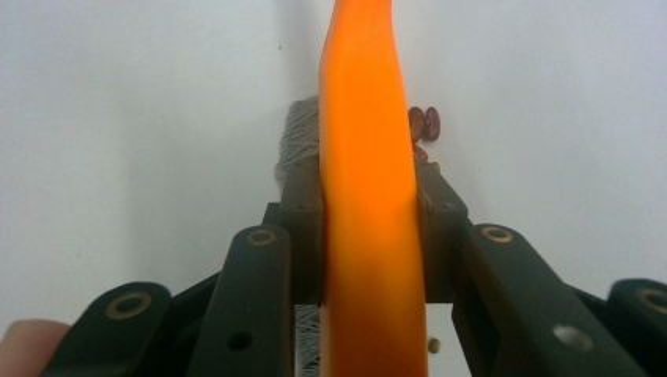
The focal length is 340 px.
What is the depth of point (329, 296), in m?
0.075
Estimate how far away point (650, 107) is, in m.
0.162
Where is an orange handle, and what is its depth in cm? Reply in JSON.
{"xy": [373, 318], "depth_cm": 7.0}
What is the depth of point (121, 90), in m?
0.156
